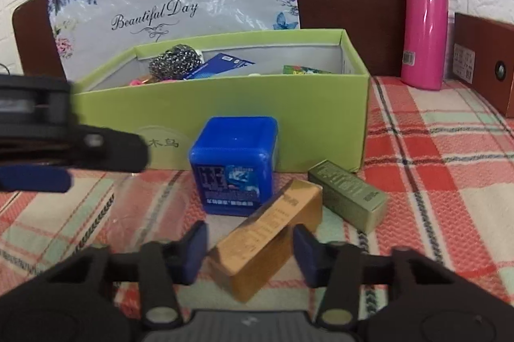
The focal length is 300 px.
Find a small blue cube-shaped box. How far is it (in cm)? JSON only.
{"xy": [233, 151], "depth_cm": 19.0}
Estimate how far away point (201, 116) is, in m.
0.234
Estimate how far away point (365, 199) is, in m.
0.184
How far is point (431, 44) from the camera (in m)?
0.327
